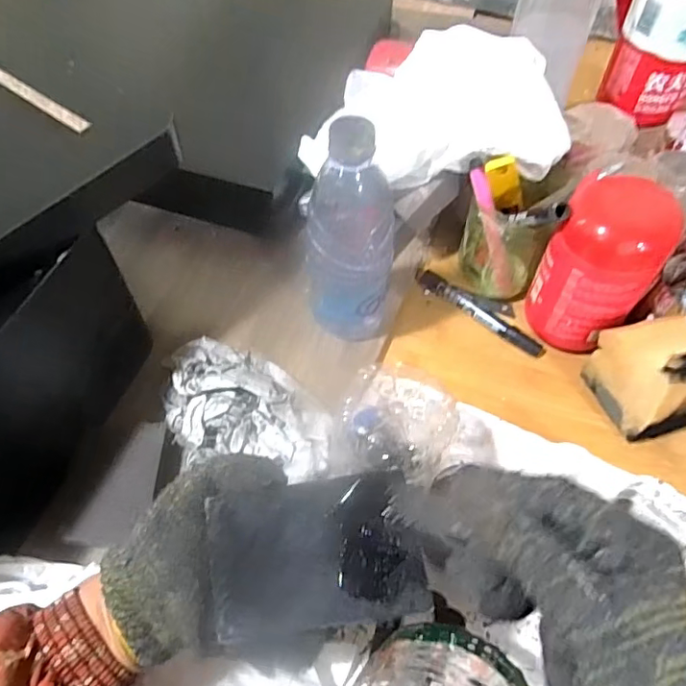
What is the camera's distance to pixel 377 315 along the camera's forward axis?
504 mm

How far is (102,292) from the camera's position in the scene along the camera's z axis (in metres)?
0.407

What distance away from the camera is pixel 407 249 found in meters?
0.590

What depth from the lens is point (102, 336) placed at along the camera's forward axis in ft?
1.366

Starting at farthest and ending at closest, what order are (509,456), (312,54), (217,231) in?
(312,54), (217,231), (509,456)

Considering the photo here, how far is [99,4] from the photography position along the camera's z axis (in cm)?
63.2

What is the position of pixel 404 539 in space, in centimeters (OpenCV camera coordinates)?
(2.8, 9.4, 25.4)

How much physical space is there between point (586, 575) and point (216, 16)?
0.741 metres

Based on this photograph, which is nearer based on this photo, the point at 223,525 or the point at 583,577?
the point at 583,577

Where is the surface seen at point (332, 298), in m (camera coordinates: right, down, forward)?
(-0.011, -0.034, 0.467)

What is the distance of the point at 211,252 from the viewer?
1.932 feet

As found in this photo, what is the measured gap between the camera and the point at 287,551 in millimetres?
247

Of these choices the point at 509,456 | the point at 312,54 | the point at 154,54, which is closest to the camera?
the point at 509,456

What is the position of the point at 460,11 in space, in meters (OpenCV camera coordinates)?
(0.163, -0.472, 0.879)

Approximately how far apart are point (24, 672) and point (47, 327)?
221 mm

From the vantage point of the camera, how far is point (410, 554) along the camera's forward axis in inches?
9.87

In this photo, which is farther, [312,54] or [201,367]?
[312,54]

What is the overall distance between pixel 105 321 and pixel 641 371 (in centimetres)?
41.2

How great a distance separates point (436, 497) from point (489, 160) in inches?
13.14

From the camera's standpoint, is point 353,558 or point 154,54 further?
point 154,54

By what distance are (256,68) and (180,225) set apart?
283 mm

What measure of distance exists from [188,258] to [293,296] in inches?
4.92

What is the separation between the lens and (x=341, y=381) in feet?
1.607
